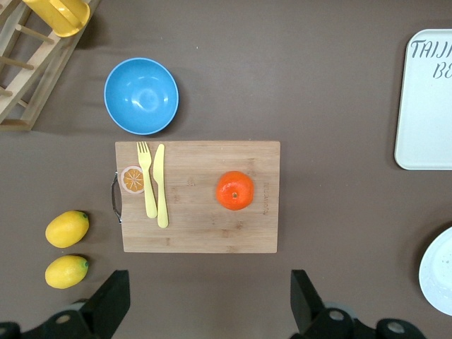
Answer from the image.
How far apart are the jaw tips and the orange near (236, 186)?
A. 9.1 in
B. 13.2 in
B
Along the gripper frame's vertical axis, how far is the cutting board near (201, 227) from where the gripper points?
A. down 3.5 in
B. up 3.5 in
A
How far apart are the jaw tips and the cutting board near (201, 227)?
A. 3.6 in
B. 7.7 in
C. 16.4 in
C
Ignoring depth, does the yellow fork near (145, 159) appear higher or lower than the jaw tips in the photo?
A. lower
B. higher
B
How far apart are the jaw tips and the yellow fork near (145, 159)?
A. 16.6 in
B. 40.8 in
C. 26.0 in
A
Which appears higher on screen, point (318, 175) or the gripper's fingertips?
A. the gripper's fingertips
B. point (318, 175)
B
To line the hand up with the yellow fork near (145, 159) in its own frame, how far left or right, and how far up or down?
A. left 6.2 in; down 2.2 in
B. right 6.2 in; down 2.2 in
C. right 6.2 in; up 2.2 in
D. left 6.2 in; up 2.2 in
D
